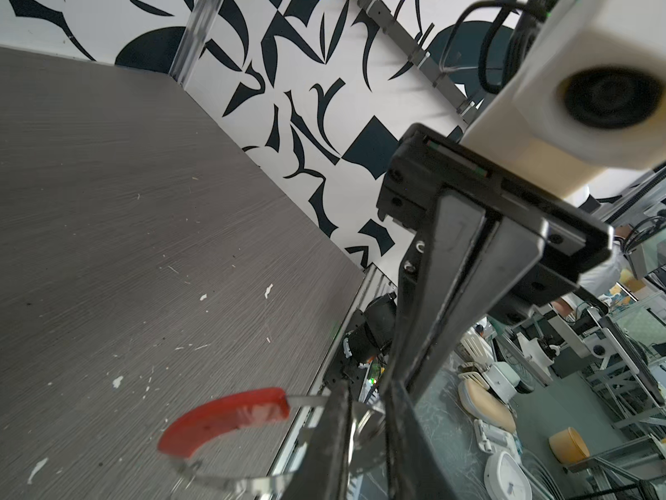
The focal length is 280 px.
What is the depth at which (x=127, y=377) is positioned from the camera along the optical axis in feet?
1.105

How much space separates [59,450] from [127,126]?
19.41 inches

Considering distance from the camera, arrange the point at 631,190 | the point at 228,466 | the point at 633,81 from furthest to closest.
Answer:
the point at 631,190 → the point at 228,466 → the point at 633,81

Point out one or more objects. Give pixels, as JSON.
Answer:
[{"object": "red sleeve", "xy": [223, 417]}]

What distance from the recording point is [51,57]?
55.8 cm

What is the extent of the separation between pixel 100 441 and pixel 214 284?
0.211 metres

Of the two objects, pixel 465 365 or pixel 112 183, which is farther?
pixel 465 365

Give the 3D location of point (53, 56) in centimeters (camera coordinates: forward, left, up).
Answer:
(56.2, 50.3, 33.0)

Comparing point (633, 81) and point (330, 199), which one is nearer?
point (633, 81)

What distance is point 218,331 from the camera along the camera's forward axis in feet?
1.399

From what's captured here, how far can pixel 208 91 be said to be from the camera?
31.98 inches

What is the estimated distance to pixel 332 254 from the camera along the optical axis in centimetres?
73.0

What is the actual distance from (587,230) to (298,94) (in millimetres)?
751

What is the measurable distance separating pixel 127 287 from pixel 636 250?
83.0cm

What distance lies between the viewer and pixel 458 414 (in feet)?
2.064

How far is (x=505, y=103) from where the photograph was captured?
0.089m

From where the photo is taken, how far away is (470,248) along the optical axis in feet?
0.334

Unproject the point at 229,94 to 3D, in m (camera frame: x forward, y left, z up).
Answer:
(0.796, 0.279, 0.403)
